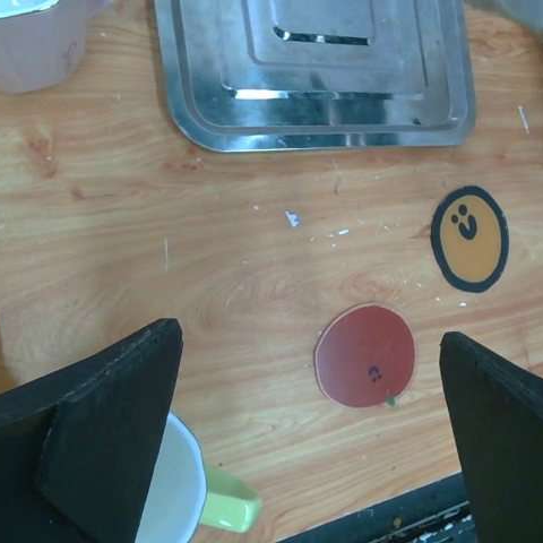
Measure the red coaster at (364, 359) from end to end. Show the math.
Actual size ≈ 7.7 cm
Opposite edges: (364, 306), (364, 406)
Size in pixels = 406 - 306 = 100 px
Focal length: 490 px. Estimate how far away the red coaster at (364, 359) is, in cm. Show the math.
Distance = focal length × actual size / size in pixels = 490 × 7.7 / 100 = 37.7 cm
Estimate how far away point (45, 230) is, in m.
0.297
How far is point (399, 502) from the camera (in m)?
0.390
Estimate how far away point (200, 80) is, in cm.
33.6
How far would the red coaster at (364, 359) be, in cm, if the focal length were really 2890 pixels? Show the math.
Distance = focal length × actual size / size in pixels = 2890 × 7.7 / 100 = 222.5 cm
